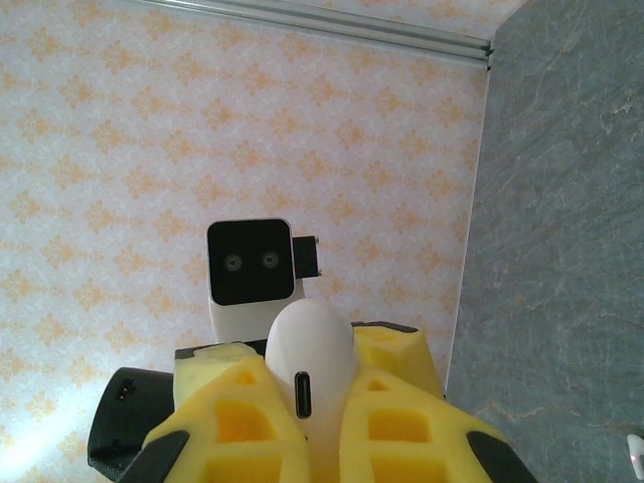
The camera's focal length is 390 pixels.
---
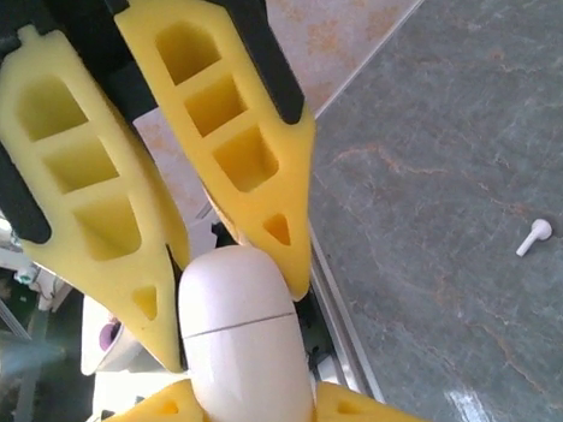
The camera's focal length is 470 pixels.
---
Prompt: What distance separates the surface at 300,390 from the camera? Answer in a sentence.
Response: Measured from the camera, the surface at 300,390 is 78 mm away.

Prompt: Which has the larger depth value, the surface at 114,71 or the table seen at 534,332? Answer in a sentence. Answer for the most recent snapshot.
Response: Comparing the table seen at 534,332 and the surface at 114,71, the more distant object is the table seen at 534,332.

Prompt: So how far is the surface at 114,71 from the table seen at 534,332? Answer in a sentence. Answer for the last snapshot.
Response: Measured in 3D, the distance from the surface at 114,71 to the table seen at 534,332 is 355 mm.

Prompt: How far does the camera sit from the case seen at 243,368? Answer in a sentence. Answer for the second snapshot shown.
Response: In camera coordinates, the case seen at 243,368 has a depth of 75 mm.

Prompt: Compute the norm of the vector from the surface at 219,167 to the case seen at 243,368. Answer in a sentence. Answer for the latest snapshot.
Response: The Euclidean distance from the surface at 219,167 to the case seen at 243,368 measures 37 mm.

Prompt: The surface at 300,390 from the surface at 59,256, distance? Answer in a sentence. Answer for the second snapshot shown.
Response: The straight-line distance between the surface at 300,390 and the surface at 59,256 is 49 mm.

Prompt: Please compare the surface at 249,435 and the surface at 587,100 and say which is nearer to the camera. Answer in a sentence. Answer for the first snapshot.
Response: The surface at 249,435 and the surface at 587,100 differ in depth, and the closer of them is the surface at 249,435.

